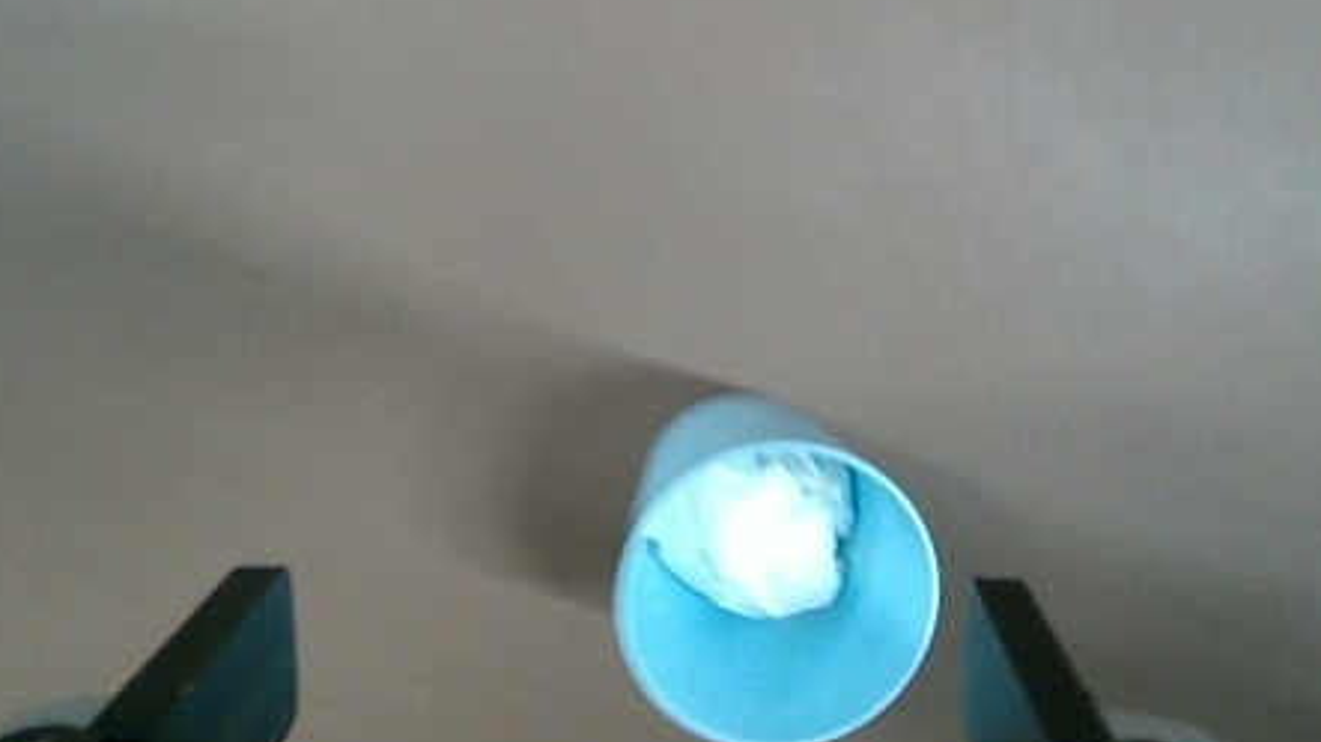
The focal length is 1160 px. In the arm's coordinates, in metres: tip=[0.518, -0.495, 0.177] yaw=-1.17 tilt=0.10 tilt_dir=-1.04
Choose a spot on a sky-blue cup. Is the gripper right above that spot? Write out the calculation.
Sky-blue cup: at (824, 683)
Going straight down, the gripper lands at: (609, 370)
Gap right in the picture ≈ 0.052 m
Gap up in the picture ≈ -0.070 m
Picture right, in the arm's axes = (cos(yaw), sin(yaw)) = (cos(-1.17), sin(-1.17)) = (0.390, -0.921)
Picture up, in the arm's axes = (-sin(yaw), cos(yaw)) = (0.921, 0.390)
Move = gap right × picture right + gap up × picture up = 0.052 × (0.390, -0.921) + (-0.070) × (0.921, 0.390) = (-0.044, -0.075) m
Goal = tip + move = (0.518, -0.495) + (-0.044, -0.075) = (0.474, -0.570) m
Length of the move = √((-0.044)² + (-0.075)²) = 0.087 m
Lined up (within 0.02 m)? 0.087 ≥ 0.02, so no
